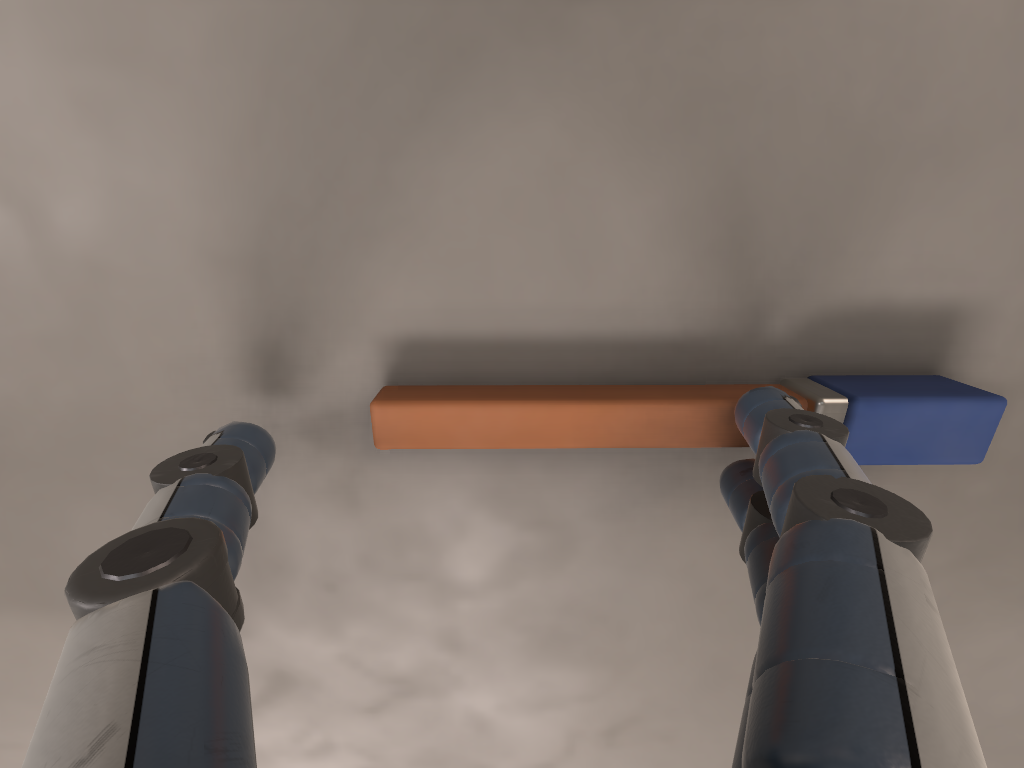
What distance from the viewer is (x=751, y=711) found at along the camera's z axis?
0.046m

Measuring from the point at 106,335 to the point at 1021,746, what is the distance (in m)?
0.423

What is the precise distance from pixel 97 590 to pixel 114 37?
0.130m

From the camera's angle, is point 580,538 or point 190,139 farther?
point 580,538

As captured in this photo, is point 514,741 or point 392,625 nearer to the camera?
point 392,625

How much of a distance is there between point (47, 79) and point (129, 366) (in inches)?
3.01

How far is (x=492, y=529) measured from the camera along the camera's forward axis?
15.9 centimetres

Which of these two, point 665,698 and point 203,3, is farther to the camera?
point 665,698

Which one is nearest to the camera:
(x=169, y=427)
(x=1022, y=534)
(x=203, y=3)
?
(x=203, y=3)

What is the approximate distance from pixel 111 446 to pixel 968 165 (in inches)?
10.86

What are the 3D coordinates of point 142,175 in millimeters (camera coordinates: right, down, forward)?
(-101, -57, 117)

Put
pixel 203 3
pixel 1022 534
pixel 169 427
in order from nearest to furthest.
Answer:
pixel 203 3, pixel 169 427, pixel 1022 534

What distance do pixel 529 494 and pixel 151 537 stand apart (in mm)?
106

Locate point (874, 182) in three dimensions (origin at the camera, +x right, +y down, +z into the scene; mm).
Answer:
(102, -57, 121)

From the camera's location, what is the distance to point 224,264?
0.125m

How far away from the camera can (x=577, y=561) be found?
6.48 inches

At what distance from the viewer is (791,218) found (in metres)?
0.124

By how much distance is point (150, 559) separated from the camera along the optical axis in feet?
0.228

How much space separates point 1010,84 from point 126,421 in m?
0.276

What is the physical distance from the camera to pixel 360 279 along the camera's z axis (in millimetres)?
128

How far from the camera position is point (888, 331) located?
136 millimetres

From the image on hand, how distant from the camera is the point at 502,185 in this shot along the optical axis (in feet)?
0.393

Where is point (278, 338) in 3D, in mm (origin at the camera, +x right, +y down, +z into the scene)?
(-72, -14, 133)
